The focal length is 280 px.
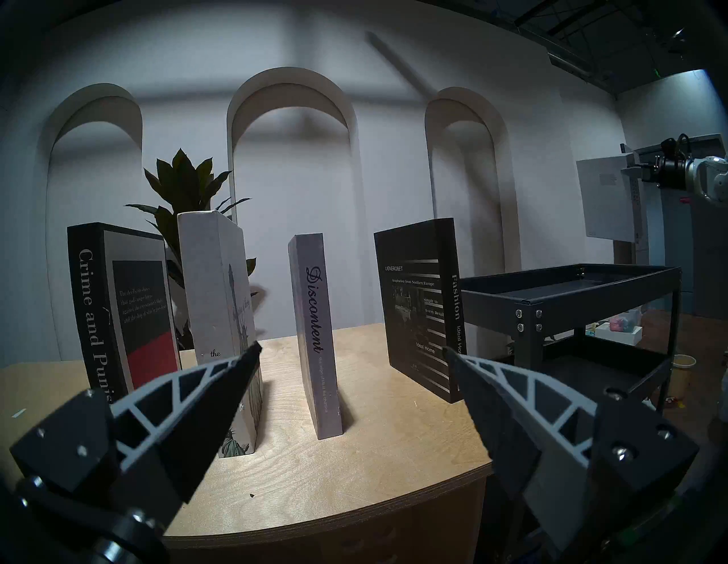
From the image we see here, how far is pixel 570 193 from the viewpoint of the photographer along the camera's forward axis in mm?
2270

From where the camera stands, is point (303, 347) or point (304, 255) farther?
point (303, 347)

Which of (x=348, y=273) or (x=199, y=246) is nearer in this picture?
(x=199, y=246)

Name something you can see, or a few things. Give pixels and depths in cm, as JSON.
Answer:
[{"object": "books", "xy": [314, 334], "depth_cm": 30.5}]

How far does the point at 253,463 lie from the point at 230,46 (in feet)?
6.98

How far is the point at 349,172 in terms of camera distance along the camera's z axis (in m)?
1.89

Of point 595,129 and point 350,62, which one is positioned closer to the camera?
point 350,62

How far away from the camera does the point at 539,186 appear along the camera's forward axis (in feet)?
7.06

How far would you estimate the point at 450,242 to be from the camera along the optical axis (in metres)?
0.35

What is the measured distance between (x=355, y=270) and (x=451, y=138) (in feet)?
4.39

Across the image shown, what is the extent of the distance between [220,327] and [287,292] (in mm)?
1570

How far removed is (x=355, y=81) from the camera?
1.69 m

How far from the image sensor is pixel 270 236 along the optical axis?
69.65 inches

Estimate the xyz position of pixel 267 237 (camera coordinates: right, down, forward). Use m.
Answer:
(-0.576, -0.275, 1.764)

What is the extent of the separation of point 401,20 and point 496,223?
1767mm

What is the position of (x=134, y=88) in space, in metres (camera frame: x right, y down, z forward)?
(-1.312, -1.129, 1.299)

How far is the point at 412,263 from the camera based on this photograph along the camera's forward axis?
0.40 meters

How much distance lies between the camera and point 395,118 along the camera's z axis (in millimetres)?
1775
